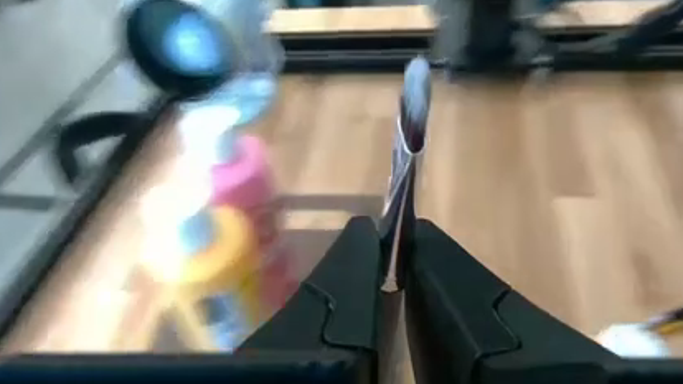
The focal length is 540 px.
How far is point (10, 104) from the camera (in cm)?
247.8
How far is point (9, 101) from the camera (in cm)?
251.0
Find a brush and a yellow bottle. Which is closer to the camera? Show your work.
Brush: pixel (395, 248), depth ≈ 9.3 cm
Yellow bottle: pixel (200, 257), depth ≈ 25.1 cm
Compare the depths: 9.3 < 25.1
Closer: brush
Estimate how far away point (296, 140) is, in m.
0.55
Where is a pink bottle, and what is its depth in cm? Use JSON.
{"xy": [233, 150], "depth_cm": 29.7}
